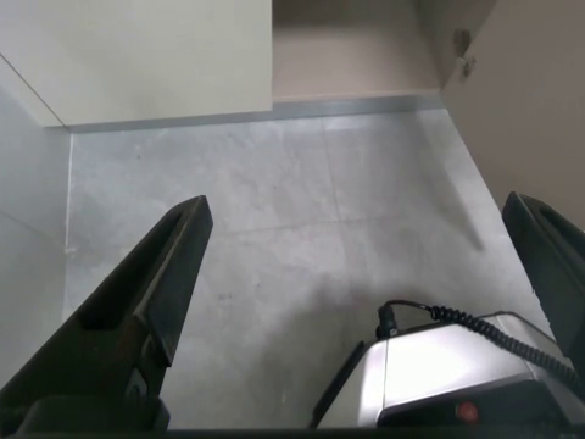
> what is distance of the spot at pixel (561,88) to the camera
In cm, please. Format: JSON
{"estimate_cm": 55.6}
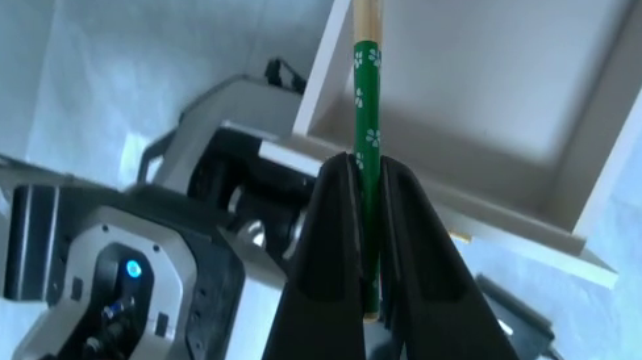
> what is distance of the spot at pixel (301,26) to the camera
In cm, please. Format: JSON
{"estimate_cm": 101.5}
